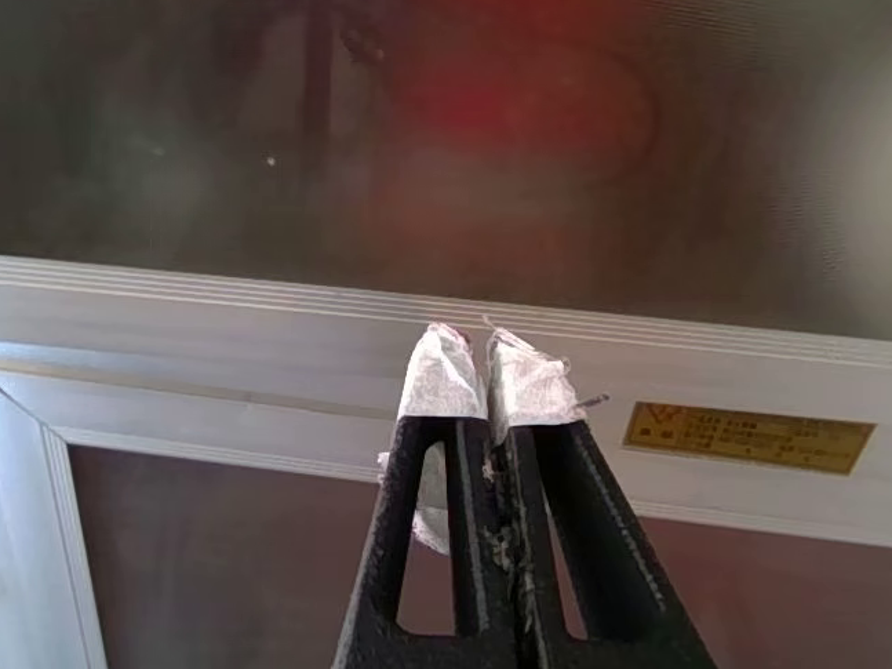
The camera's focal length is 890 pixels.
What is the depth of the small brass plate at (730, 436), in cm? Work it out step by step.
Actual span: about 8.9 cm
Opposite edges: (626, 426), (864, 450)
Span in the image = sqrt((864 - 626)^2 + (450 - 426)^2) = 239 px
Distance from the camera = focal length * actual span / span in the image = 890 * 8.9 / 239 = 33.1 cm
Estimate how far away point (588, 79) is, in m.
0.278
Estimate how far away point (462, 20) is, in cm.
27.1
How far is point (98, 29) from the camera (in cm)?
28.2
